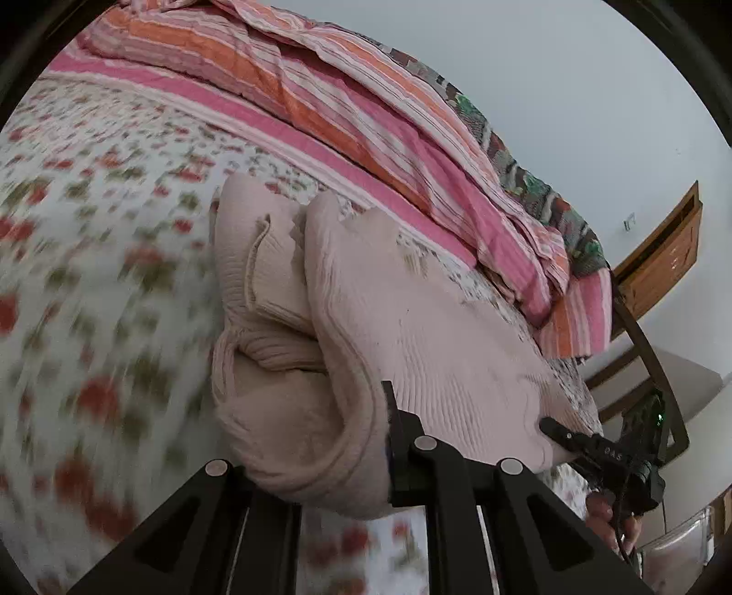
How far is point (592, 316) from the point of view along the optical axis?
53.5 centimetres

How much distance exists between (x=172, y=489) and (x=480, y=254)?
0.60 m

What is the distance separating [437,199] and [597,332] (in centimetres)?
52.7

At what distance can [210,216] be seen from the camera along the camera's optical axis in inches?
6.51

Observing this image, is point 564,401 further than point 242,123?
No

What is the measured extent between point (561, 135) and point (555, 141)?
3.5cm

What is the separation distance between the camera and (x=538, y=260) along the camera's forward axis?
565mm

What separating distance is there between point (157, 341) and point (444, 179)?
474 millimetres

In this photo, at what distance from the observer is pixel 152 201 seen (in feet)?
0.45

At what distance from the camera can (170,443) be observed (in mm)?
83

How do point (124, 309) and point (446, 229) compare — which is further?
point (446, 229)

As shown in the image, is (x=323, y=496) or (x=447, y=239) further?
(x=447, y=239)

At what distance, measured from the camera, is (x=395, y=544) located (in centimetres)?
11.3

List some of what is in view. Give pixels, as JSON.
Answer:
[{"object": "wooden door", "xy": [664, 256]}, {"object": "pale pink ribbed knit garment", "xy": [412, 330]}, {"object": "floral bedsheet", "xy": [92, 238]}]

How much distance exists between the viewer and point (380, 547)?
10.8 centimetres

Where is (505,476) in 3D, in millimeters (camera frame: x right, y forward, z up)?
(39, 61, -43)

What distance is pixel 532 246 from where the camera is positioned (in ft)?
1.77

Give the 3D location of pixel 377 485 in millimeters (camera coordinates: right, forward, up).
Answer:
(4, 66, -45)
